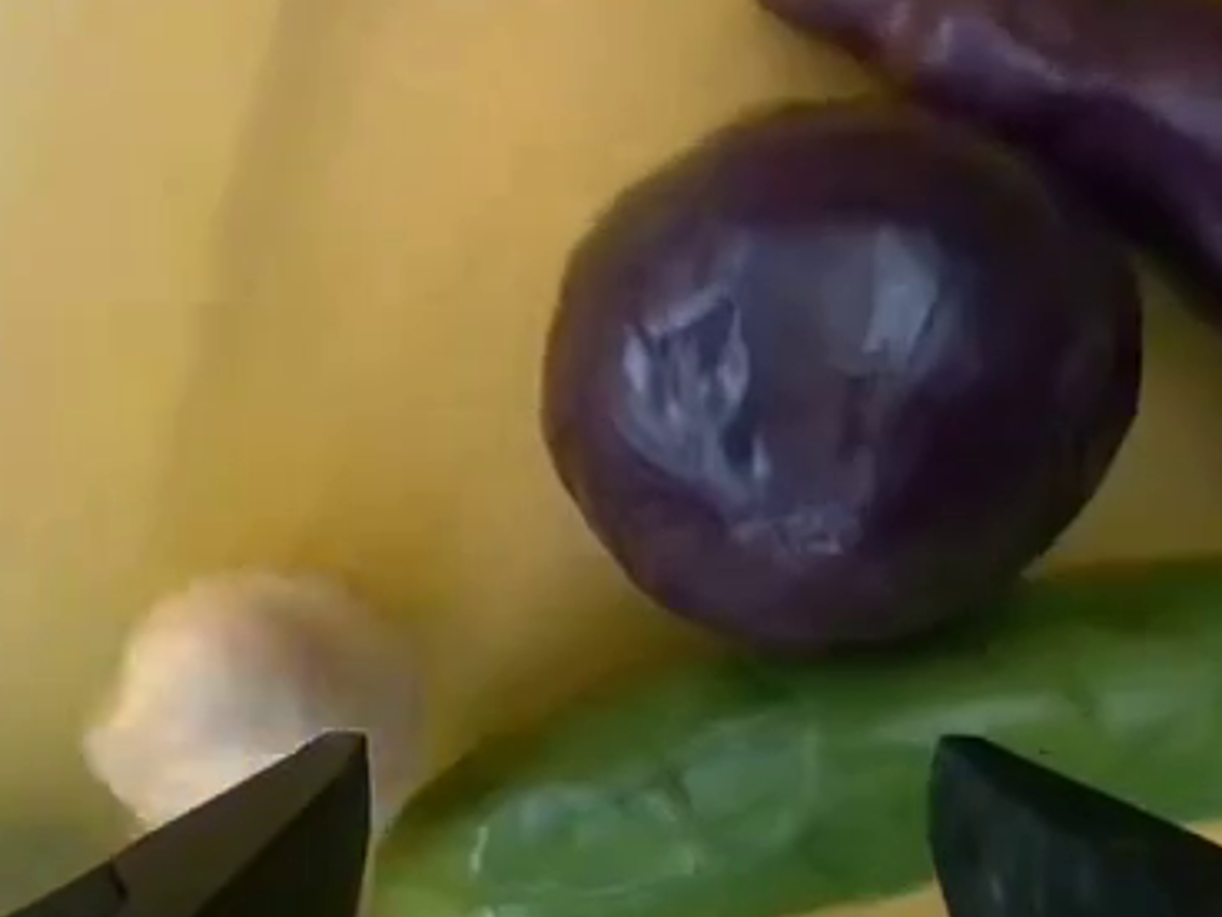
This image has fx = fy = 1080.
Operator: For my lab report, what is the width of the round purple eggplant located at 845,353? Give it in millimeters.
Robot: 57
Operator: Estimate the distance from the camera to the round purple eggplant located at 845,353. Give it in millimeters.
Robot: 106
